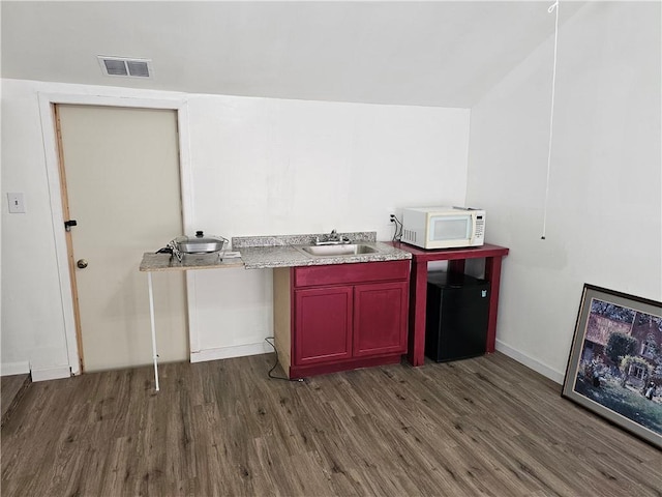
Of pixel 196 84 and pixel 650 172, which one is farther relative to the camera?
pixel 196 84

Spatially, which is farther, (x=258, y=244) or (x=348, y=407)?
(x=258, y=244)

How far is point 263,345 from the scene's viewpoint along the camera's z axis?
138 inches

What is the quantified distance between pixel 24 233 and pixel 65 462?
1.49 meters

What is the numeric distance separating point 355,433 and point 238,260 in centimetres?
126

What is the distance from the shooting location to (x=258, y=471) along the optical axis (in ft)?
7.07

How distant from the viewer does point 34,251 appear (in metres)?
2.87

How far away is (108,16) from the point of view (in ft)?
7.55

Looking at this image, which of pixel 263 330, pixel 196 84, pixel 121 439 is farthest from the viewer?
pixel 263 330

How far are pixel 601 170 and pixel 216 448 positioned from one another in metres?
2.78

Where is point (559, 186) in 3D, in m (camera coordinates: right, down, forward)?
(1.55, -0.42, 2.97)

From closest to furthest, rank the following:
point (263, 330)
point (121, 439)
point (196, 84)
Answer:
point (121, 439)
point (196, 84)
point (263, 330)

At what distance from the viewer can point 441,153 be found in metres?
3.77

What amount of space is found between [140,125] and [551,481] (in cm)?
323

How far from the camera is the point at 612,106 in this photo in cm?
261

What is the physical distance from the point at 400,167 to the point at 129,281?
2.30 meters

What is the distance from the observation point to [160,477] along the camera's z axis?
2.10 m

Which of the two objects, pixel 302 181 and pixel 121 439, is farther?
pixel 302 181

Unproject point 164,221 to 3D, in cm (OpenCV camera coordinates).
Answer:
(-121, -20, 316)

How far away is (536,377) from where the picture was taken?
3135 mm

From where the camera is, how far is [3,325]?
9.45ft

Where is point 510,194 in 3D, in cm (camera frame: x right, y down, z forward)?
(139, -42, 339)

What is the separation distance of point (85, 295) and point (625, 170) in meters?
3.59
